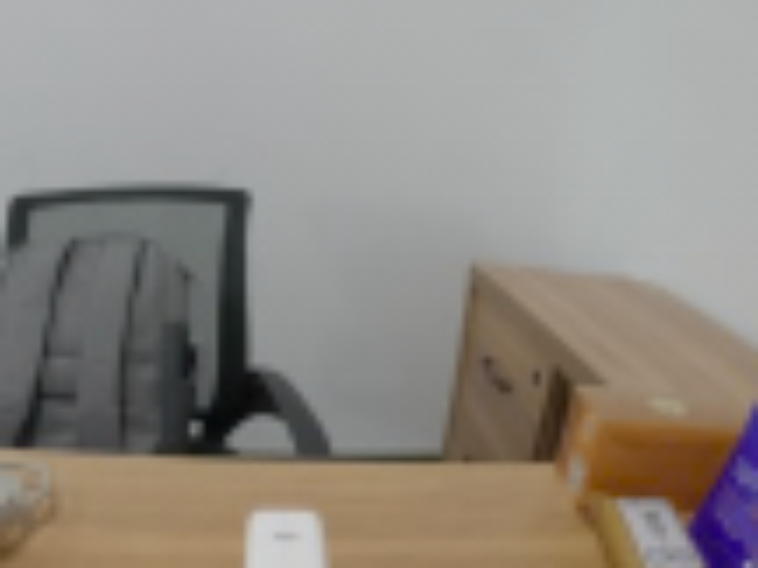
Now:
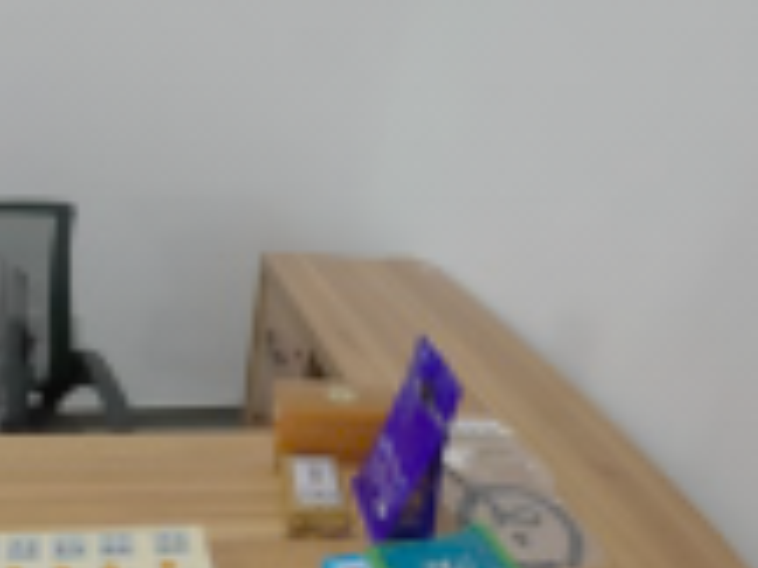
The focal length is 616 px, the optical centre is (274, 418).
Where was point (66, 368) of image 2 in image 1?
[240, 391]
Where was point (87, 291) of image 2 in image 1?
[257, 315]
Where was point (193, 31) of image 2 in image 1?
[367, 19]
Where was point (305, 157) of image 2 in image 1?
[501, 165]
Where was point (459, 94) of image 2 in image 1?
[667, 87]
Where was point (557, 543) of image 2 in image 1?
out of view
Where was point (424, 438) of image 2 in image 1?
out of view
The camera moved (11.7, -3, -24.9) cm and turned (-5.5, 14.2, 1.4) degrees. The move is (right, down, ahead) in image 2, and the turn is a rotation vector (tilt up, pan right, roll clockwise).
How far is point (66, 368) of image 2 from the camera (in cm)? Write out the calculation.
In image 1: (240, 391)
Lens distortion: too large to triangulate
Estimated depth ≈ 119.0 cm
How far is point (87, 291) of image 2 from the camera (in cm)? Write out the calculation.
In image 1: (257, 315)
Lens distortion: too large to triangulate
Estimated depth ≈ 170.0 cm
